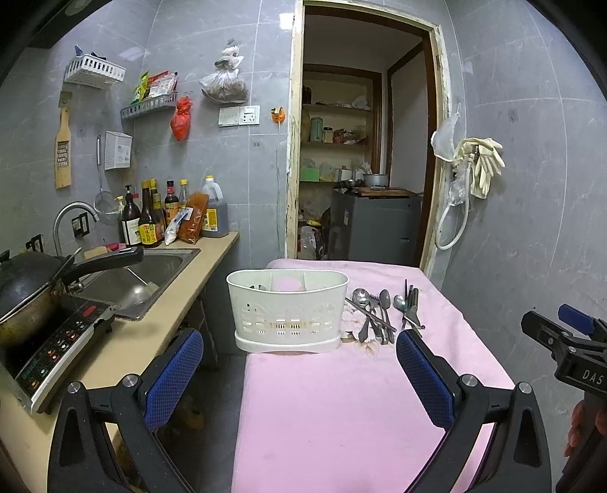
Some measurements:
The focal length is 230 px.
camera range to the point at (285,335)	0.351 m
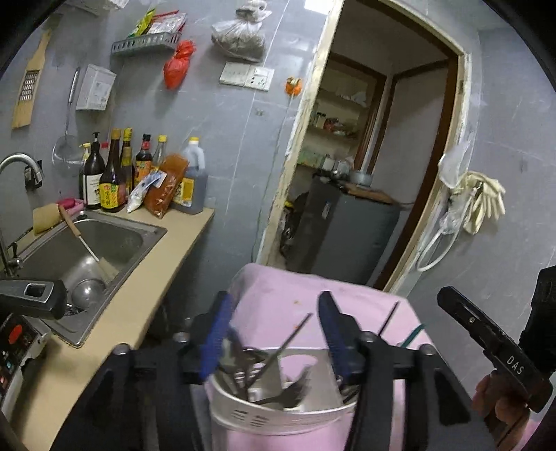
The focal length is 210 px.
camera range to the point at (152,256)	0.427 m
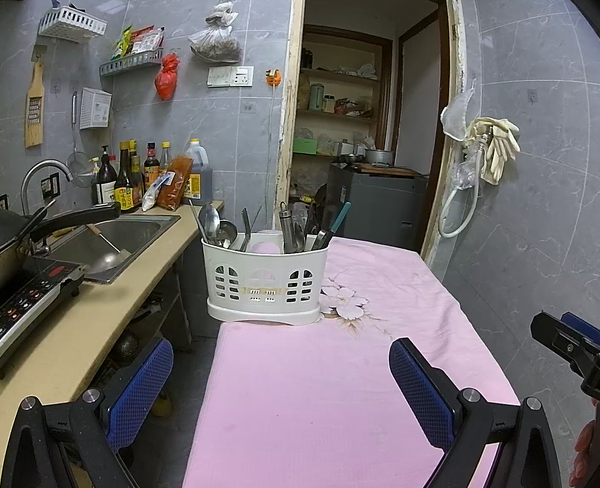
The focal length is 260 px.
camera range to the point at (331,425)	0.238 m
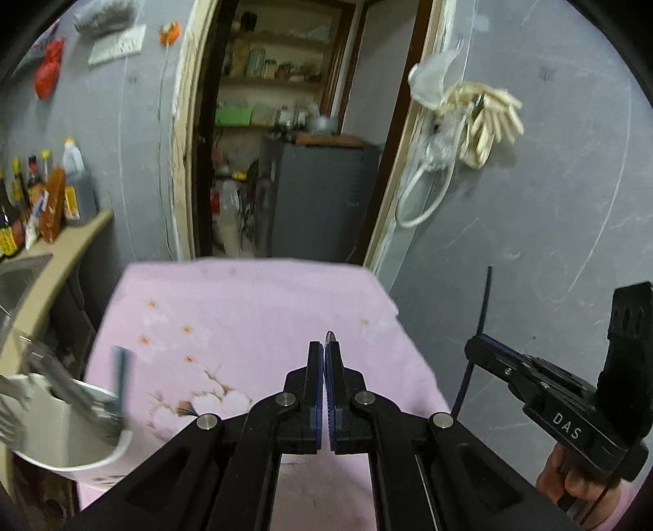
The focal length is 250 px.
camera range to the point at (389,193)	0.818 m
